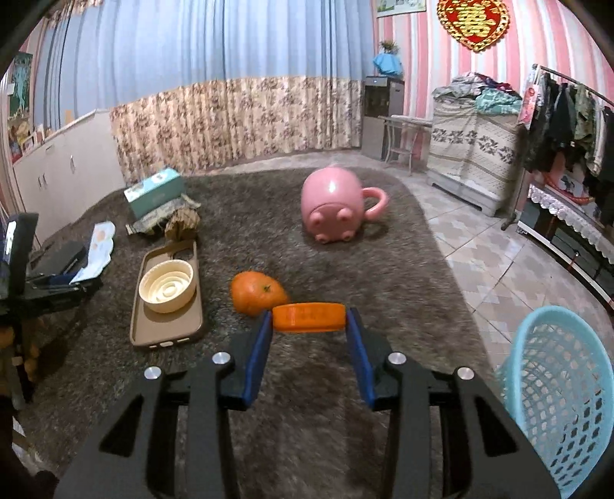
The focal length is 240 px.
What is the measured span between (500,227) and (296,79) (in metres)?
2.398

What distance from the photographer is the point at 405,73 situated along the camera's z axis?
1.978m

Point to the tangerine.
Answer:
[255,293]

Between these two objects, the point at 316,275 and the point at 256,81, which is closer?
the point at 316,275

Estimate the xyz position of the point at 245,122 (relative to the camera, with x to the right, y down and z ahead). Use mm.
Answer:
(-655, -1341, 2126)

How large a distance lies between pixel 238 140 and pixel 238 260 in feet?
7.803

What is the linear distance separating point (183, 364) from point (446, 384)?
0.174 metres

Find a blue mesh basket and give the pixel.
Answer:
[557,402]

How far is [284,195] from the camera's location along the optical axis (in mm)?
366

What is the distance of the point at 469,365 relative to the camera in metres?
0.140

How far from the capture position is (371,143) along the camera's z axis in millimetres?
2541

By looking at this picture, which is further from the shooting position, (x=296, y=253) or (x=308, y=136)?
(x=308, y=136)

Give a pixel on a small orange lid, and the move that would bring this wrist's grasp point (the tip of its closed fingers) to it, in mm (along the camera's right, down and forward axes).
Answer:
(309,317), offset (-1, -6, -21)

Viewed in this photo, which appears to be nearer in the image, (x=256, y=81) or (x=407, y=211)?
(x=407, y=211)

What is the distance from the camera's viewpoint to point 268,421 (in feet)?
0.397

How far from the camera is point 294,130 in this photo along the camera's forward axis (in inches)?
95.58

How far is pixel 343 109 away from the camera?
245.3 centimetres

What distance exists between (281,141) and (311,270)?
8.410ft

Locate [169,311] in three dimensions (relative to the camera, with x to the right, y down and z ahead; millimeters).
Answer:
(-126, 54, 184)

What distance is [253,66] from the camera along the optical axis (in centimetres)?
178.9

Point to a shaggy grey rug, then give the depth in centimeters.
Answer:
(355, 272), 22.6 centimeters
